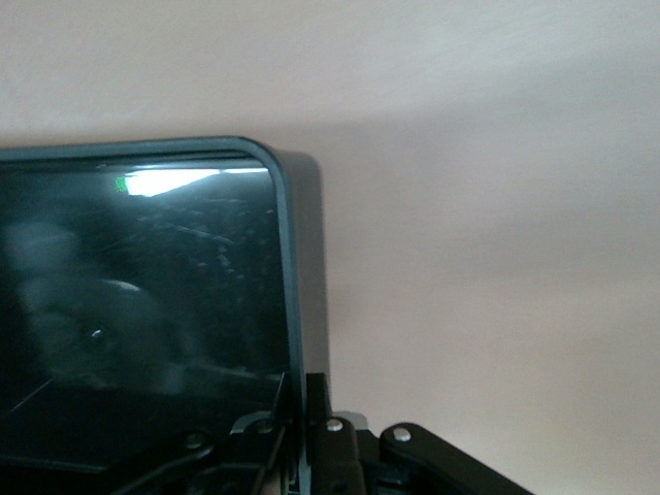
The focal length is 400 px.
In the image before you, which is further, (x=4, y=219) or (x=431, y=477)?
(x=4, y=219)

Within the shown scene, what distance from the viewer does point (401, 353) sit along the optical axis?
30.4 cm

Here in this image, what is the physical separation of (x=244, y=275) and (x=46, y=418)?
138mm

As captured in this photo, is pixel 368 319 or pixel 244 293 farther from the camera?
pixel 368 319

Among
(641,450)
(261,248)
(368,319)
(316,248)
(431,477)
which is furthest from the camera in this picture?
(641,450)

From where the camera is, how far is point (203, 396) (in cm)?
21.8

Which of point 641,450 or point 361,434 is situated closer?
point 361,434

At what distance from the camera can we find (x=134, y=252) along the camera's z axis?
197mm

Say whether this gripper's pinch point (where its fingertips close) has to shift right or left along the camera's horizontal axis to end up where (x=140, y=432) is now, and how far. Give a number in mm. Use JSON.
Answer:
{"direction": "left", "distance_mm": 91}

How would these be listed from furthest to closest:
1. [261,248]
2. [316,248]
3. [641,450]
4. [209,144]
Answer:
[641,450], [316,248], [261,248], [209,144]

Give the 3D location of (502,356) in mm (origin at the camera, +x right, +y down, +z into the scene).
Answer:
(133, 84, 310)

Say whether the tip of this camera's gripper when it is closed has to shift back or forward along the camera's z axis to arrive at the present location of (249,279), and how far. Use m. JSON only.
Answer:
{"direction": "forward", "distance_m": 0.031}

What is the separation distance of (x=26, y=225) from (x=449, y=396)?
30.5 cm

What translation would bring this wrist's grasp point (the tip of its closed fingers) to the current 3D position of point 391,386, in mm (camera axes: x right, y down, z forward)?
(57, 48, 149)

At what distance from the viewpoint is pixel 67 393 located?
0.733 ft

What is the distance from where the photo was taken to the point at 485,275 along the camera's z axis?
28.8 centimetres

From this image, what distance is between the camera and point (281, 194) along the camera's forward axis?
110 millimetres

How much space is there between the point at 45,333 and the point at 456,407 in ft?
0.955

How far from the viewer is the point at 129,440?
20.7 cm

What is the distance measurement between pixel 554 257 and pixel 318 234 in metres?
0.170

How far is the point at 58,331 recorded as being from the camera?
0.217 m

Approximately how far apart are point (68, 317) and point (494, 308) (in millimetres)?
276

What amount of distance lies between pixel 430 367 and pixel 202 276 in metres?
0.197

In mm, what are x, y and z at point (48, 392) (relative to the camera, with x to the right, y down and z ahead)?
(-161, 82, 225)

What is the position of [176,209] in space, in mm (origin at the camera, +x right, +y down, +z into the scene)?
(-74, -19, 188)

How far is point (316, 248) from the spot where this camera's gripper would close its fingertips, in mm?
123

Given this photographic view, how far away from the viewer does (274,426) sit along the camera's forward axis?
11.8cm
